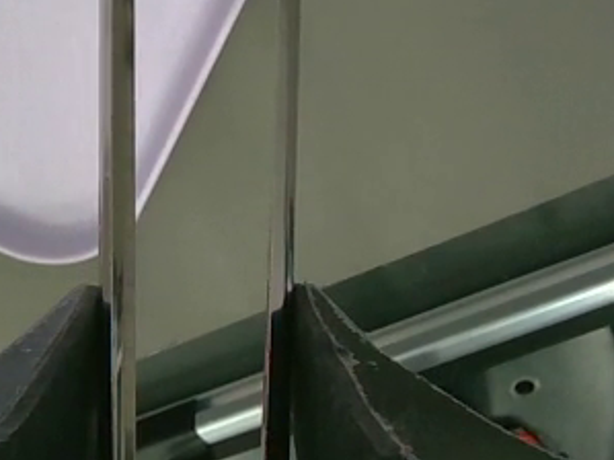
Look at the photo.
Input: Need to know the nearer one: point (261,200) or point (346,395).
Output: Point (346,395).
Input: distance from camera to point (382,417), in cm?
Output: 8.8 centimetres.
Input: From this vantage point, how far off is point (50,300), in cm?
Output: 29.6 centimetres.
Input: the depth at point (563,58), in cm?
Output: 25.4 centimetres.
